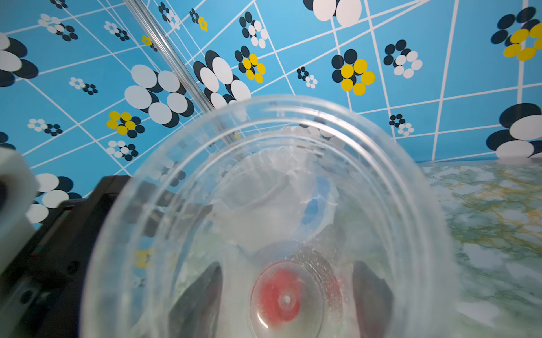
What is the direct line distance between the spot at column 205, row 100 and the spot at column 378, row 16 in cm? Reply in plain English.
The direct distance between the spot at column 205, row 100 and the spot at column 378, row 16 works out to 69.2 centimeters.
What is the direct line distance between the spot at column 487, row 294 and the spot at column 360, row 322 in cm? Reply in plain English.
The direct distance between the spot at column 487, row 294 and the spot at column 360, row 322 works out to 37.1 centimeters.
What is the direct line distance between the spot at column 495, row 314 and the spot at column 172, row 53 in cm? Reply in plain English.
The direct distance between the spot at column 495, row 314 and the spot at column 172, row 53 works out to 106.6 centimeters.
